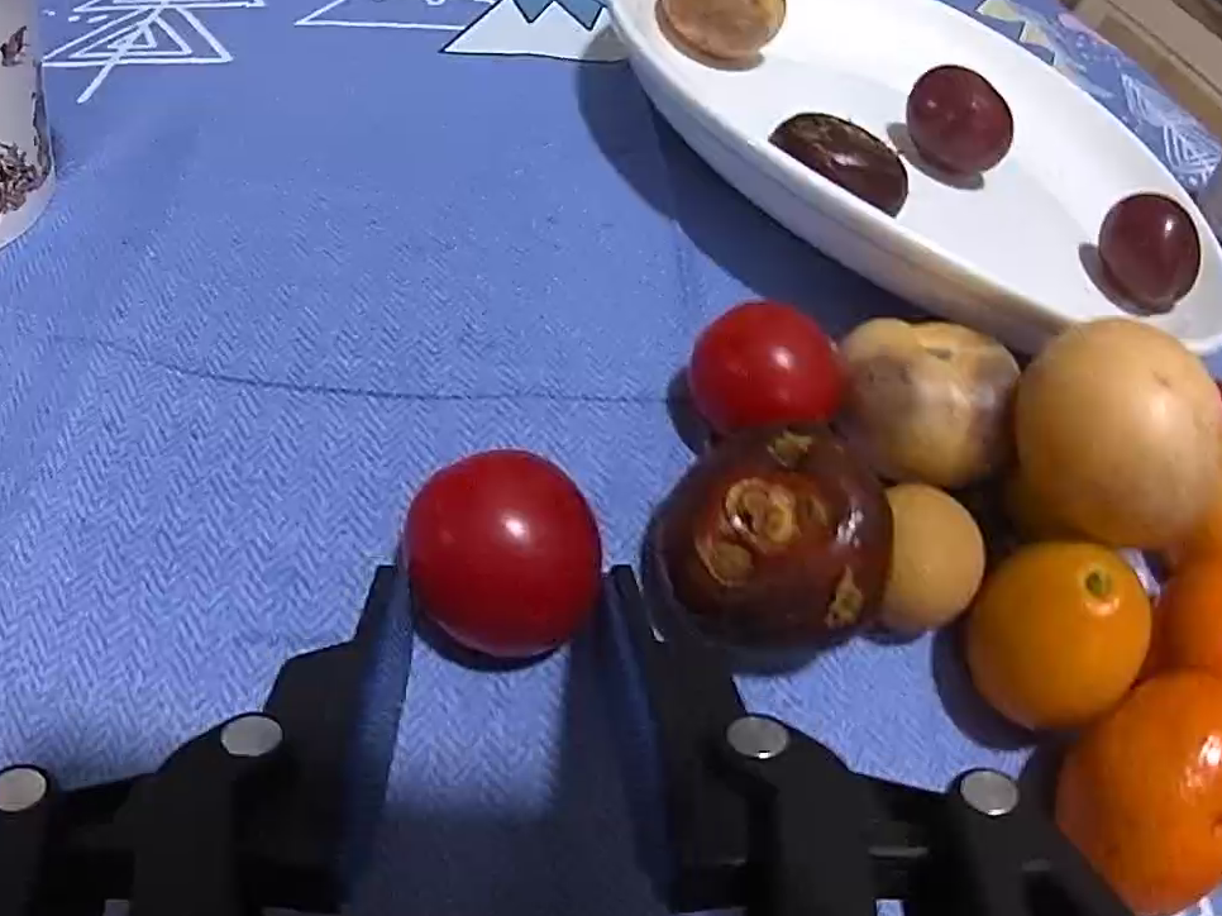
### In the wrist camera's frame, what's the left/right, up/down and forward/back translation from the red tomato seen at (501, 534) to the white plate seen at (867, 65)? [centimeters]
right: 15.9 centimeters, up: 16.5 centimeters, forward: 17.6 centimeters

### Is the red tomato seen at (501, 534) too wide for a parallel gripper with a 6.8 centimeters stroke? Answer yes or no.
no

